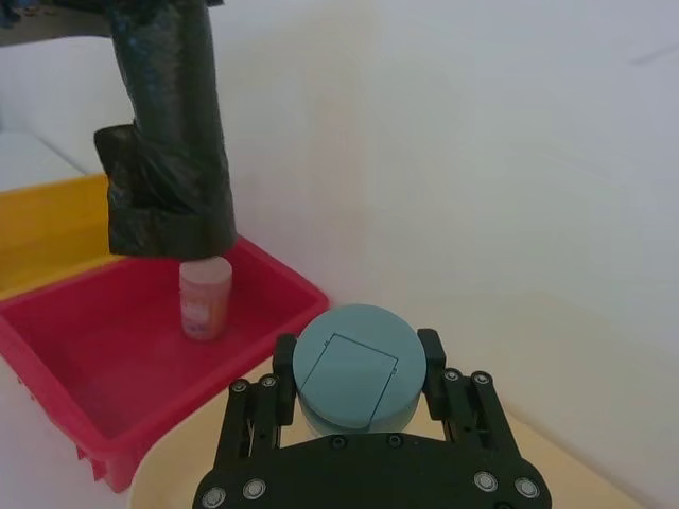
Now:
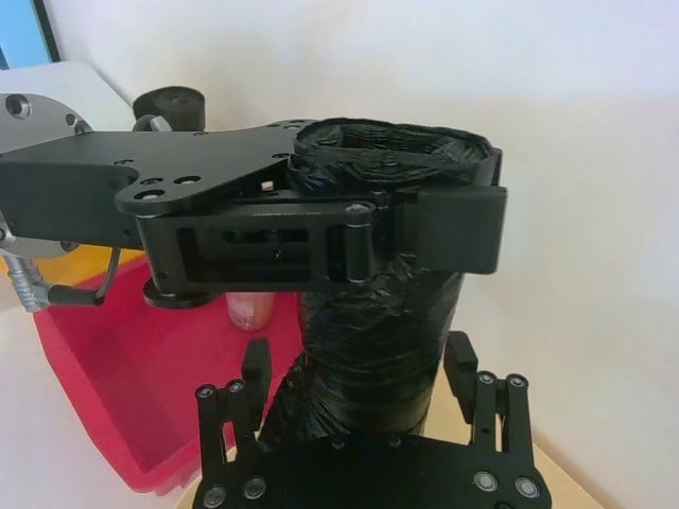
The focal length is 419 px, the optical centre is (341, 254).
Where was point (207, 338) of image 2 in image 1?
[160, 349]
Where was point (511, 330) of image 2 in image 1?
[439, 293]
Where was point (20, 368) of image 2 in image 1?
out of view
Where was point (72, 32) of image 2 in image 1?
[16, 107]
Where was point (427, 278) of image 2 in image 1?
moved
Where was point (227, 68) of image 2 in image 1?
hidden
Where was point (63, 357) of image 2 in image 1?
[16, 350]
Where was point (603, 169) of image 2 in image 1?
[479, 133]
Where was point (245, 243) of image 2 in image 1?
moved
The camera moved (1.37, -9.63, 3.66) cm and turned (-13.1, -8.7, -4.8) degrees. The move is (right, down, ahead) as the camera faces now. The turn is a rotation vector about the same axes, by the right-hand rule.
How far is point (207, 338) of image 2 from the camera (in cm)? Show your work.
In image 1: (160, 349)
Lens distortion: small
Without the rotation = (160, 349) rotated by (13.1, 8.7, 4.8) degrees = (232, 238)
Disparity in y = 238 - 338 = -100 px
Pixels from centre = 238 - 254 = -16 px
Depth = (focal length · move down - pixels from centre · move ahead) / disparity = (419 · (-9.63) - (-16) · 3.66) / (-100) = (-4034.97 - (-58.56)) / (-100) = -3976.41 / (-100) = 39.8 cm
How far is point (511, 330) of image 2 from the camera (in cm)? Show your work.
In image 1: (439, 293)
Lens distortion: small
Without the rotation = (439, 293) rotated by (13.1, 8.7, 4.8) degrees = (510, 208)
Disparity in y = 208 - 330 = -122 px
Pixels from centre = 208 - 254 = -46 px
Depth = (focal length · move down - pixels from centre · move ahead) / disparity = (419 · (-9.63) - (-46) · 3.66) / (-122) = (-4034.97 - (-168.36)) / (-122) = -3866.61 / (-122) = 31.7 cm
